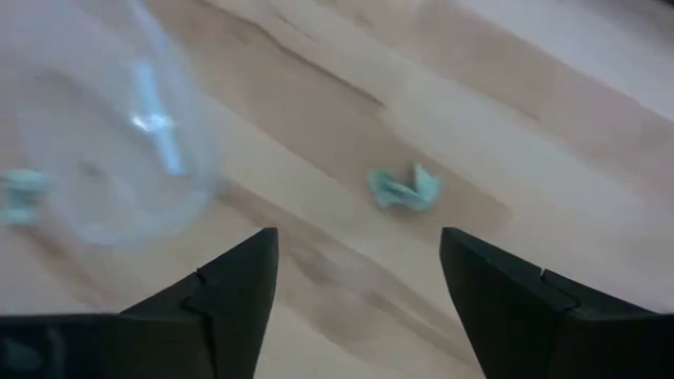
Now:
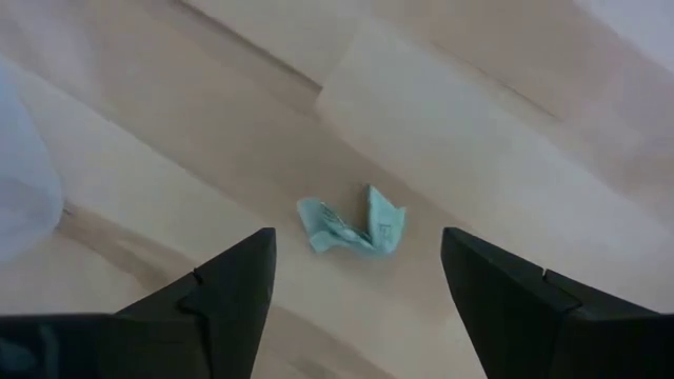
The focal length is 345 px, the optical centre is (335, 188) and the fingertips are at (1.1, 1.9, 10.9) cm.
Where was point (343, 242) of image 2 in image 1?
[398, 199]
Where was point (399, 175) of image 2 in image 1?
[434, 155]
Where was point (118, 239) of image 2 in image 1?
[254, 204]
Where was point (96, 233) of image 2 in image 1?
[242, 199]
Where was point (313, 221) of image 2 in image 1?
[377, 186]
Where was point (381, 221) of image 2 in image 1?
[424, 183]
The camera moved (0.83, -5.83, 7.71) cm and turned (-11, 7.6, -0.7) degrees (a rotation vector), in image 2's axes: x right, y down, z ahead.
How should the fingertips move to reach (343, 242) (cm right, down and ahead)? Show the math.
Match in image 1: (398, 199)
Lens distortion: small
Corrected for the turn = (398, 199) rotated by (11, -7.6, 0.7) degrees = (352, 133)
Disparity in y = 133 - 242 = -109 px
Pixels from centre = 133 - 188 = -55 px
Depth = (focal length × move down - pixels from centre × move ahead) / disparity = (345 × (-5.83) - (-55) × 7.71) / (-109) = (-2011.35 - (-424.05)) / (-109) = -1587.3 / (-109) = 14.6 cm
Right of the camera = (x - centre x) × depth / focal length = (343 - 335) × 14.6 / 345 = 0.3 cm
Down from the camera = (y - centre y) × depth / focal length = (242 - 188) × 14.6 / 345 = 2.3 cm
Offset = (right, down, depth) - fingertips = (0.3, 2.3, 14.6) - (1.1, 1.9, 10.9) = (-0.8, 0.4, 3.7) cm
Would the fingertips close on that exact spot? no
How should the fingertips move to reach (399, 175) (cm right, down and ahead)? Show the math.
Match in image 1: (434, 155)
Lens distortion: small
Corrected for the turn = (434, 155) rotated by (11, -7.6, 0.7) degrees = (389, 89)
Disparity in y = 89 - 175 = -86 px
Pixels from centre = 89 - 188 = -99 px
Depth = (focal length × move down - pixels from centre × move ahead) / disparity = (345 × (-5.83) - (-99) × 7.71) / (-86) = (-2011.35 - (-763.29)) / (-86) = -1248.06 / (-86) = 14.5 cm
Right of the camera = (x - centre x) × depth / focal length = (399 - 335) × 14.5 / 345 = 2.7 cm
Down from the camera = (y - centre y) × depth / focal length = (175 - 188) × 14.5 / 345 = -0.5 cm
Offset = (right, down, depth) - fingertips = (2.7, -0.5, 14.5) - (1.1, 1.9, 10.9) = (1.6, -2.4, 3.6) cm
Would the fingertips close on that exact spot? no
